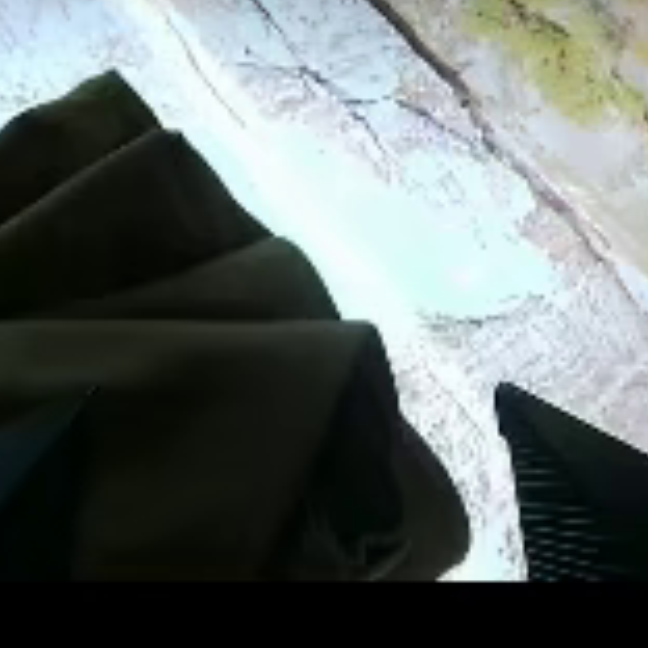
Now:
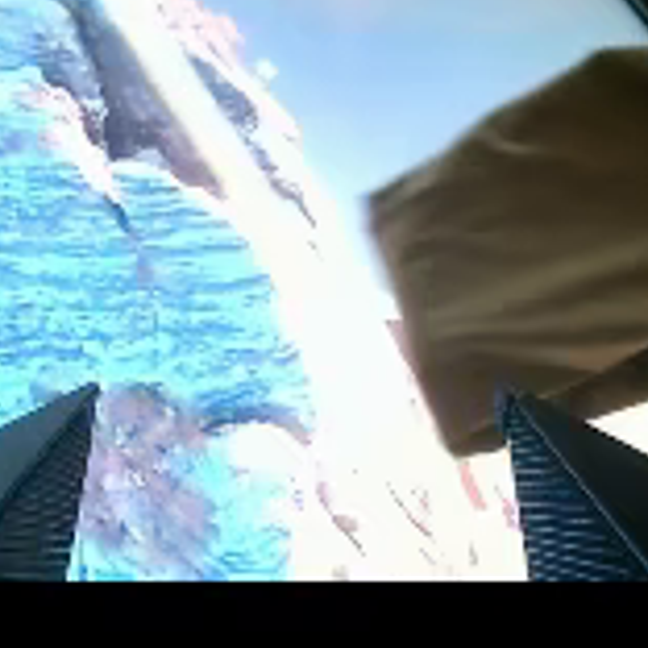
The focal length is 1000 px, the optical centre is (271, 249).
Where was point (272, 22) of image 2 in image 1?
out of view
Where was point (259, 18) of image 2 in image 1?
out of view
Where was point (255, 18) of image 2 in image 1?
out of view
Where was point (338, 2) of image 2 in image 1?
out of view
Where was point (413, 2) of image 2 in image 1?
out of view
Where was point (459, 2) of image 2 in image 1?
out of view
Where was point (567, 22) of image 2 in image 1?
out of view
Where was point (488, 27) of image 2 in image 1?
out of view
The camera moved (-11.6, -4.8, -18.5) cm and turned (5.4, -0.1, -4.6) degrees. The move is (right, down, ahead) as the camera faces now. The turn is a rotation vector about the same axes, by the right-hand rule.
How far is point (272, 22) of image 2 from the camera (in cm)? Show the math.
Match in image 1: out of view, so can't triangulate
Depth: about 63.0 cm
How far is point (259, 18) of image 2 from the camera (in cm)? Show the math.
Match in image 1: out of view, so can't triangulate
Depth: about 62.7 cm
